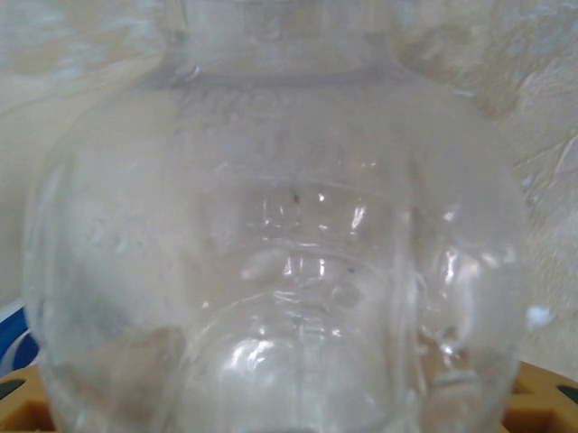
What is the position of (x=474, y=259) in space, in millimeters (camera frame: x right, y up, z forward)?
(57, -14, 107)

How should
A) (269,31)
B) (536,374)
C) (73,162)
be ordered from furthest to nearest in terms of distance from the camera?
(73,162) → (269,31) → (536,374)

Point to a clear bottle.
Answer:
(280,253)

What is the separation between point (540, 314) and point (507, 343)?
1.4cm

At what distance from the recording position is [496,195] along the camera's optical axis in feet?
0.327

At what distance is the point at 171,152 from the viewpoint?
0.114 metres

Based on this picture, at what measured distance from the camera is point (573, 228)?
0.321ft

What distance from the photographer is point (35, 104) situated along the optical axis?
0.117 metres

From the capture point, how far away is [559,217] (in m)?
0.098

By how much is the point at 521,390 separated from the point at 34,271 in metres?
0.161

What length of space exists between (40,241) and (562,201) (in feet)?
0.575

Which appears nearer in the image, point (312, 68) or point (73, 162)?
point (312, 68)

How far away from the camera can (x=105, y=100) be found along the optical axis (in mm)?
112

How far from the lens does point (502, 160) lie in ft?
0.313

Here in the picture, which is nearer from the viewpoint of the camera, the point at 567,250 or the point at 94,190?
the point at 567,250

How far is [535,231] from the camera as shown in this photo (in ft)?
0.329

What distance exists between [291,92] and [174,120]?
0.038 metres

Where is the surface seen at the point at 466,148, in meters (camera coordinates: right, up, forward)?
(0.049, 0.018, 0.097)
